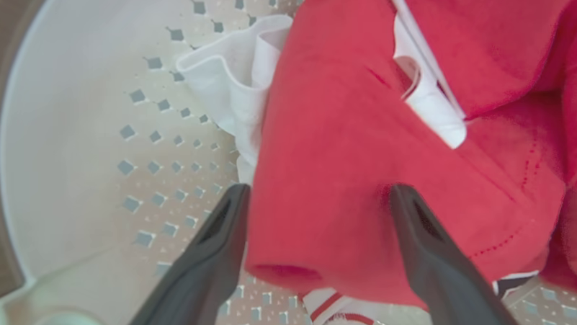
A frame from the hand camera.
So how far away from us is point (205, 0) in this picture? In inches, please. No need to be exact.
About 5 inches.

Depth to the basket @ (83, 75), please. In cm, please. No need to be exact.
Estimated at 12 centimeters.

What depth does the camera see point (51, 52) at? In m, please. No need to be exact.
The camera is 0.11 meters from point (51, 52).

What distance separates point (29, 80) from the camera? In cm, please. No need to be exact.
It's 11 centimeters away.

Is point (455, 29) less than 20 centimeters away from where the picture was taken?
Yes.

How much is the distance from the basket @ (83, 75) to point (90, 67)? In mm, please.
Best guess: 3 millimeters.

